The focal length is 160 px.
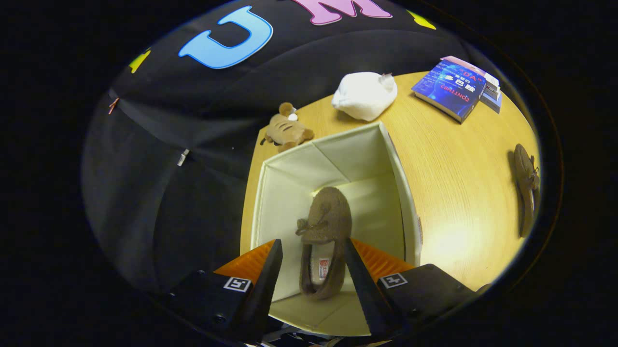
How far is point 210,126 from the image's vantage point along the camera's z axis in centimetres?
63.8

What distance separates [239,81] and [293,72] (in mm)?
214

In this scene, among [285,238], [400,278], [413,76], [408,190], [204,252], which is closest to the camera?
[400,278]

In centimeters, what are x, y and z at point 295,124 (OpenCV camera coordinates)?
(-5.5, -19.1, 45.1)

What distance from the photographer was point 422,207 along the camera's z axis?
23.8 centimetres

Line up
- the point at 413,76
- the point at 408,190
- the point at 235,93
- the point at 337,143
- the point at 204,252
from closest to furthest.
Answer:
the point at 408,190 < the point at 337,143 < the point at 413,76 < the point at 235,93 < the point at 204,252

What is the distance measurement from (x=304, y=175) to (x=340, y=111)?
0.951ft

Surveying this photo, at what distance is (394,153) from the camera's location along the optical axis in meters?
0.138

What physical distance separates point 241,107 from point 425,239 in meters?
0.792

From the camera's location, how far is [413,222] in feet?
0.338

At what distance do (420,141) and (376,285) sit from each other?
1.092 ft

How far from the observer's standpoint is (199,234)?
22.88 inches

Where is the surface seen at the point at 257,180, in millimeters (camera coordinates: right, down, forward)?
(-204, 1, 550)

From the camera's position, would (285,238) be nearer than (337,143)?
No

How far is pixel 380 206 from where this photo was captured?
0.276 metres

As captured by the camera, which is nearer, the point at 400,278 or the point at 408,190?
the point at 400,278

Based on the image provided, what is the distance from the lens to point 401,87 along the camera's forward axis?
35.7cm

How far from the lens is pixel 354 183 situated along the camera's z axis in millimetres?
323

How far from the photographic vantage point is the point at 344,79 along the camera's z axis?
0.306m

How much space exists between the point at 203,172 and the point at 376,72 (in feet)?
3.229

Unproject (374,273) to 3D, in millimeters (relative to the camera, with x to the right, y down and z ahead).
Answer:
(39, 69, 80)

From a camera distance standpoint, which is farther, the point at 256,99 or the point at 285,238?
the point at 256,99

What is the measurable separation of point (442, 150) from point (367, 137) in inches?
8.12
